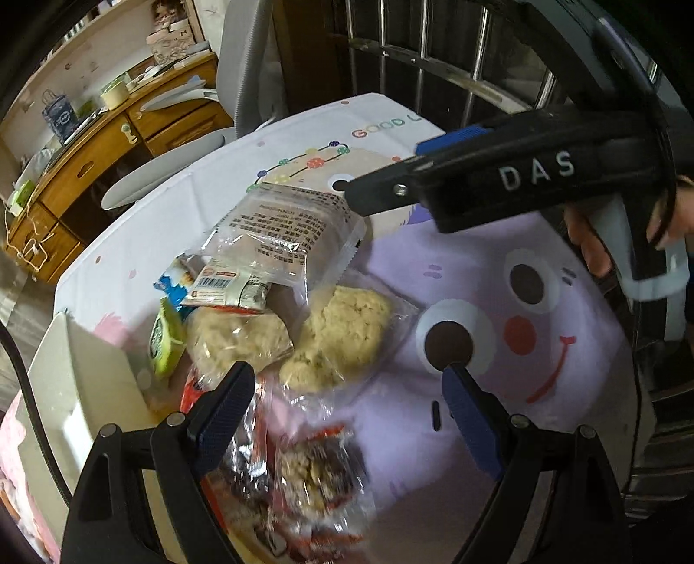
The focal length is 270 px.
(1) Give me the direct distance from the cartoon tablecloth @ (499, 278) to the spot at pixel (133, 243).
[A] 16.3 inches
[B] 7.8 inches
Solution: A
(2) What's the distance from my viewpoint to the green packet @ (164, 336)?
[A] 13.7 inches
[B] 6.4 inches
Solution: B
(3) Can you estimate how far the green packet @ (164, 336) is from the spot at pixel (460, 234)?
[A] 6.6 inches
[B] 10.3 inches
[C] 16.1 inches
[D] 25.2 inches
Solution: B
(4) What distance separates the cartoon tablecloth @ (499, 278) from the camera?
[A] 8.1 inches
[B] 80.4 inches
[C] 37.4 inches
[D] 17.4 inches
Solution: A
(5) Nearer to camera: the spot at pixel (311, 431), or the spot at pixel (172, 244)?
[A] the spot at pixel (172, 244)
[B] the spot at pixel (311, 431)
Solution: B
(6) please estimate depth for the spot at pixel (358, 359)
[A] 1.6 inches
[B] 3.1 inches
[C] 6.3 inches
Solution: C
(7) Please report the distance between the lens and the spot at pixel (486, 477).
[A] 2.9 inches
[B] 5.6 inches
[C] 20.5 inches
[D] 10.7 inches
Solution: B
